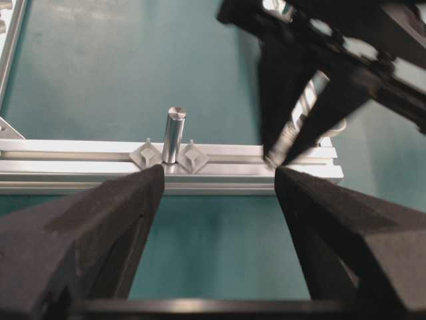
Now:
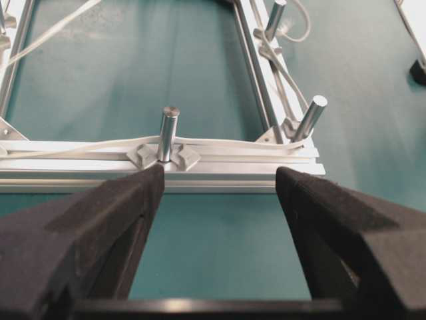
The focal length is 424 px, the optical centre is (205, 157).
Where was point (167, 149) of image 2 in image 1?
[173, 150]
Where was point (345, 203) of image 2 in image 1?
on the gripper
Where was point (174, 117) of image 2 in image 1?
[181, 120]
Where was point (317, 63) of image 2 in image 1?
hidden
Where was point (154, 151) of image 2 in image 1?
[159, 152]
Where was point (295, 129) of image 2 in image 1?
hidden
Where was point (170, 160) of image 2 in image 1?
[176, 161]
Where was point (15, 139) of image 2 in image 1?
[10, 137]
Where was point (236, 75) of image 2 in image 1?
[249, 61]
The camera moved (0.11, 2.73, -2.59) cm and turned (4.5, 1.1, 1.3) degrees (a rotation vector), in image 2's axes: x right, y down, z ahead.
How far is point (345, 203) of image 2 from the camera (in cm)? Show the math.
Match in image 1: it moves with the camera, so can't triangulate
Estimated depth ≈ 11.0 cm
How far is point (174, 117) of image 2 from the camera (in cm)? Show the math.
Match in image 1: (181, 120)
Lens distortion: small
With the camera's turn undone = (181, 120) rotated by (-4.5, -1.1, -1.3) degrees = (172, 154)
Disparity in y = 154 − 117 = 37 px
Pixels from centre = 154 − 157 = -3 px
Depth = (focal length × move down − pixels from centre × move ahead) / disparity = (424 × 2.73 − (-3) × (-2.59)) / 37 = (1157.52 − 7.77) / 37 = 1149.75 / 37 = 31.1 cm
